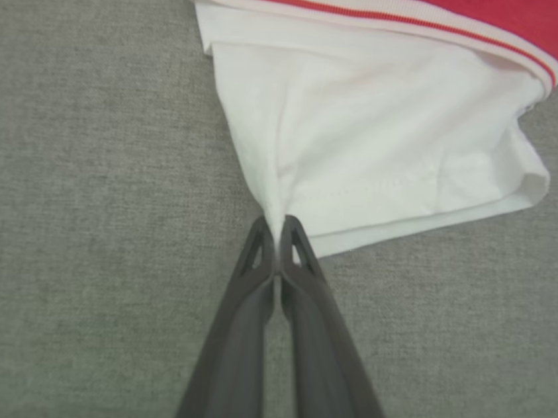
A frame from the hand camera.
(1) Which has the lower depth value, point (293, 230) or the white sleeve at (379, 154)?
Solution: Point (293, 230), I think.
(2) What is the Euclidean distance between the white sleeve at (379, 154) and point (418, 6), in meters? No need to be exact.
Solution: That's roughly 0.07 m.
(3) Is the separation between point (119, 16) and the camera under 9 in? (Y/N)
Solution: Y
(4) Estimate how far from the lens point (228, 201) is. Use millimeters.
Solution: Close to 119 mm.
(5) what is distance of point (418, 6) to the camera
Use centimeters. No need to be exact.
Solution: Around 13 cm.
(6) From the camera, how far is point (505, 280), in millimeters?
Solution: 123 mm.
